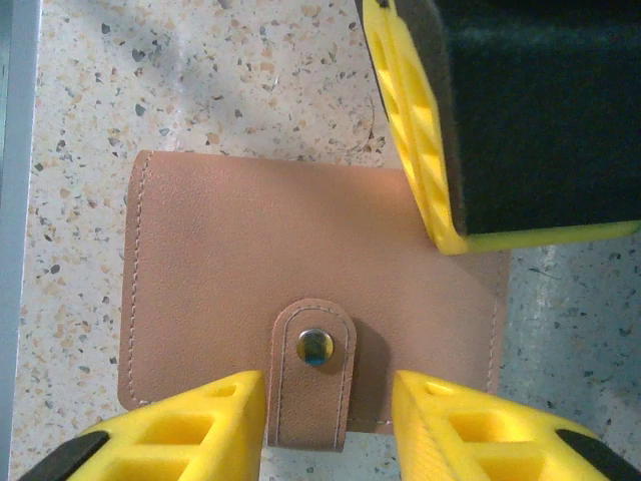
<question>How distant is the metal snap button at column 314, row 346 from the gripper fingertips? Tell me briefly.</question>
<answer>The metal snap button at column 314, row 346 lies roughly 0.011 metres from the fingertips.</answer>
